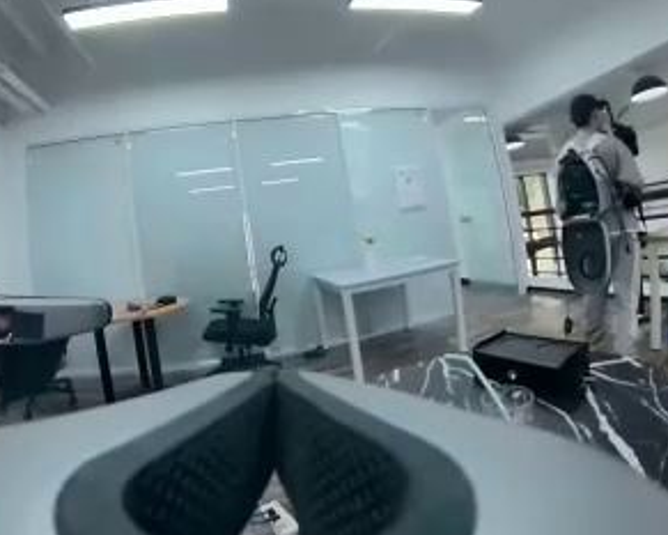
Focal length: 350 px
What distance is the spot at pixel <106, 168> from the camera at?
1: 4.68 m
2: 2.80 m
2: 2.80 m
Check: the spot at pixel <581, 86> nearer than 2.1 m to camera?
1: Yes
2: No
2: No
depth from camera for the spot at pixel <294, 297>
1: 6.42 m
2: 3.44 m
2: 3.44 m
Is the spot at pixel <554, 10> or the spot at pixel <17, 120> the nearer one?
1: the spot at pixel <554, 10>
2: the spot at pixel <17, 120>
2: the spot at pixel <17, 120>
